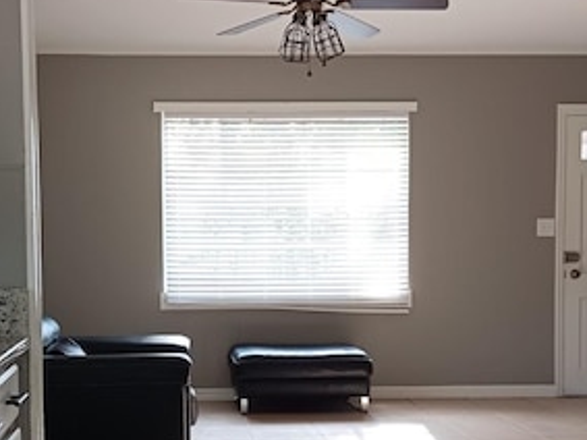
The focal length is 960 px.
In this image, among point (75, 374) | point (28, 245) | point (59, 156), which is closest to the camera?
point (28, 245)

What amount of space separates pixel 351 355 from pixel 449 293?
1127 millimetres

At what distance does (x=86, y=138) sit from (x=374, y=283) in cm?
232

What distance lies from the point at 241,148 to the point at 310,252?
35.4 inches

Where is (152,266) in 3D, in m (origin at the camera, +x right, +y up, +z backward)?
(-1.01, -0.34, -6.81)

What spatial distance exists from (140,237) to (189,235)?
36cm

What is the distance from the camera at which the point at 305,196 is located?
23.0 feet

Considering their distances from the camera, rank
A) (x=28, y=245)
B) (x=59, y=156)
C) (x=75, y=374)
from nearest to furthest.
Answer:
1. (x=28, y=245)
2. (x=75, y=374)
3. (x=59, y=156)

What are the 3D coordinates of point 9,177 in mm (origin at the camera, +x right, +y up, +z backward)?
(-725, 109, -2409)

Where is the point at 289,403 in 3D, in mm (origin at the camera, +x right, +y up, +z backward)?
(-28, -1249, -6449)

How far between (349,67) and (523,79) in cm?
127

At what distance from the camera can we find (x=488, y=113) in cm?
713

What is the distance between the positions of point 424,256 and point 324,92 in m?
1.39

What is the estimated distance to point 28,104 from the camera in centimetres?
243

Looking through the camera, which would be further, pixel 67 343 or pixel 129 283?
pixel 129 283

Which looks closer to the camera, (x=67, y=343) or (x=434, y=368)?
(x=67, y=343)

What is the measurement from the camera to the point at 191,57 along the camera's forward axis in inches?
270

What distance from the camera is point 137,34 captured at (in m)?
6.27

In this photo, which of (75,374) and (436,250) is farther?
(436,250)

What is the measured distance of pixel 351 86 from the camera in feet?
23.1

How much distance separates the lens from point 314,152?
701cm

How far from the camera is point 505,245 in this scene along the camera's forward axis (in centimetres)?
713

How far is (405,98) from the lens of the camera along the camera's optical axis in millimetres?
7064
